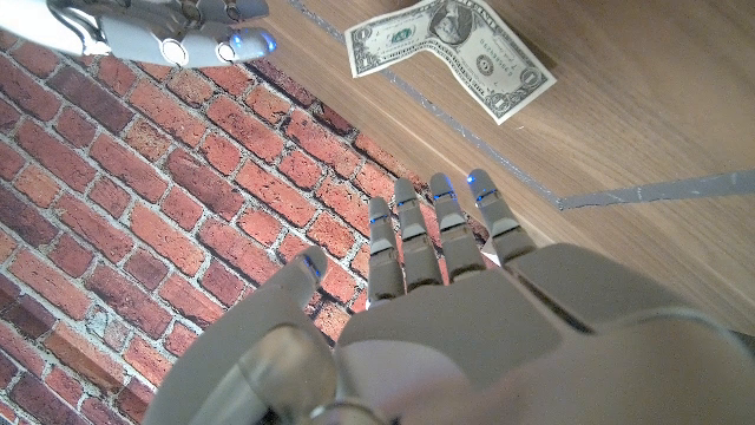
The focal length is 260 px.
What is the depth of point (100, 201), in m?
0.540
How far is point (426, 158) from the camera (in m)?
0.436
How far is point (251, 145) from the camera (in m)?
0.546
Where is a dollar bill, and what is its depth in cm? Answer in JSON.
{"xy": [454, 28], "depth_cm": 18.8}
